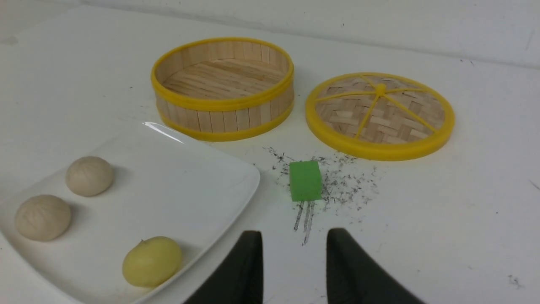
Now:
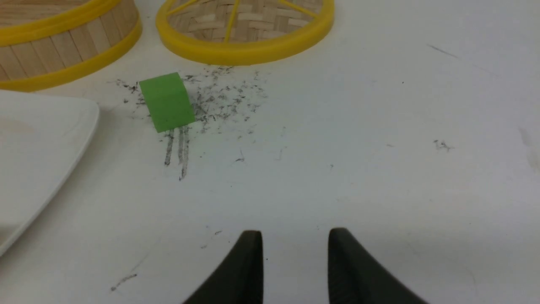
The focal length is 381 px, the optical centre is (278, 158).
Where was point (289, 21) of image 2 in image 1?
[411, 131]
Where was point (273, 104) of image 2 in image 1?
[382, 201]
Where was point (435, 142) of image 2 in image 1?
[509, 276]
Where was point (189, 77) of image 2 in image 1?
[321, 158]
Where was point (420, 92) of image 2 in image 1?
[510, 226]
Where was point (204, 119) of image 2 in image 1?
[327, 199]
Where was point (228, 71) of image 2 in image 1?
[352, 161]
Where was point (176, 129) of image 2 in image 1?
[305, 202]
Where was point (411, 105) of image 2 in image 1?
[498, 236]
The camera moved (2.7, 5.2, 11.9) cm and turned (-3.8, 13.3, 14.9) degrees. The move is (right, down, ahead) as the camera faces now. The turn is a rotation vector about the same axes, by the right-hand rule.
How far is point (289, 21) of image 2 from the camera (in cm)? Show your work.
Same point in image 1: (411, 131)
Lens distortion: small
Corrected for the turn = (411, 131) rotated by (3.8, -13.3, -14.9) degrees = (305, 87)
Shift in y = 87 - 21 = 66 px
Pixels from centre = 87 - 158 = -71 px
Depth = (focal length · move down - pixels from centre · move ahead) / shift = (381 · 5.2 - (-71) · 11.9) / 66 = (1981.2 - (-844.9)) / 66 = 2826.1 / 66 = 42.8 cm
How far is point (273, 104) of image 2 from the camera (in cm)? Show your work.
Same point in image 1: (382, 201)
Lens distortion: small
Corrected for the turn = (382, 201) rotated by (3.8, -13.3, -14.9) degrees = (296, 159)
Shift in y = 159 - 104 = 55 px
Pixels from centre = 159 - 158 = 1 px
Depth = (focal length · move down - pixels from centre · move ahead) / shift = (381 · 5.2 - 1 · 11.9) / 55 = (1981.2 - 11.9) / 55 = 1969.3 / 55 = 35.8 cm
